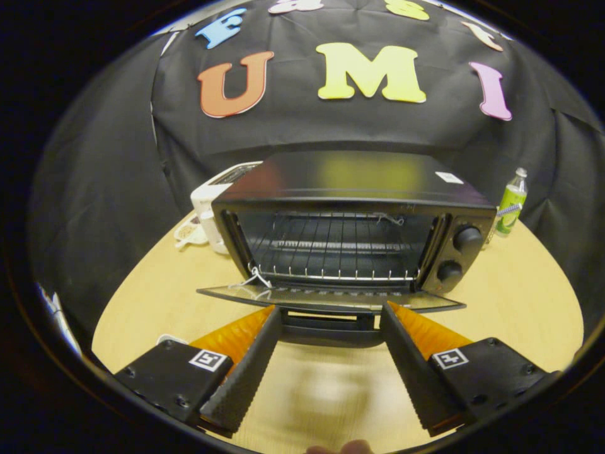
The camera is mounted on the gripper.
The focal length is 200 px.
how far away is the spot at x=188, y=232 from the white appliance at x=204, y=197
Round it.

24 cm

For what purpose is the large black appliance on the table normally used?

Toasting or baking food

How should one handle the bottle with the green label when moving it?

Grip it gently and keep it upright

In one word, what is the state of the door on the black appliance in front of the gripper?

Open

